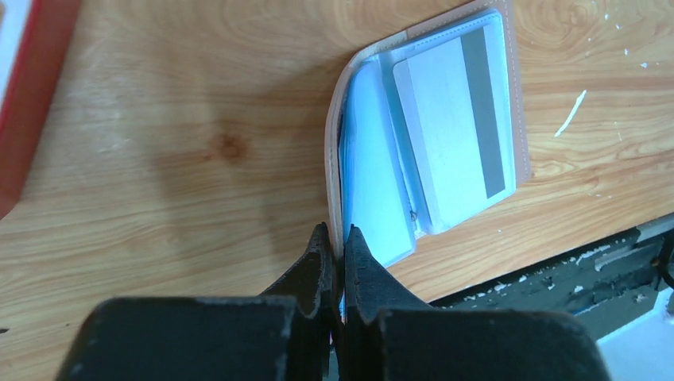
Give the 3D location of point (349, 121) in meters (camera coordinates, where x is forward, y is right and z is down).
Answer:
(0.137, 0.002, -0.029)

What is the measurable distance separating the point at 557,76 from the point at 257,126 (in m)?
0.176

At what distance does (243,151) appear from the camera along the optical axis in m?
0.138

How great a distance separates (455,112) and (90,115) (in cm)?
14.3

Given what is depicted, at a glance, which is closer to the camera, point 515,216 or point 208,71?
point 208,71

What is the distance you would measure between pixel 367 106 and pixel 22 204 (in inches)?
4.98

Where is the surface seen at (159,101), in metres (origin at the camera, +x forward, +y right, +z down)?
(0.120, -0.065, -0.032)

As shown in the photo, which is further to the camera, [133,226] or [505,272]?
[505,272]

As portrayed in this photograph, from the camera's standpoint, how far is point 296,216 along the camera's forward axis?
0.158m

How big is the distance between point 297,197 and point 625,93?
23.8 cm

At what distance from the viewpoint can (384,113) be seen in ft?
0.474

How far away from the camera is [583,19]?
0.192 meters

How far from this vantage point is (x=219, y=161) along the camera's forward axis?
136 millimetres

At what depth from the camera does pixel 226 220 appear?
145 millimetres

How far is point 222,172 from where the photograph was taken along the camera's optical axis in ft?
0.451

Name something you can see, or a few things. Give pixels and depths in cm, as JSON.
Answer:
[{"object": "open card holder", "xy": [429, 159], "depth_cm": 15.9}]

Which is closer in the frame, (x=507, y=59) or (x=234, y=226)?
(x=234, y=226)

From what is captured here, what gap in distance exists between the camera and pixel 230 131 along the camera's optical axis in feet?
0.438
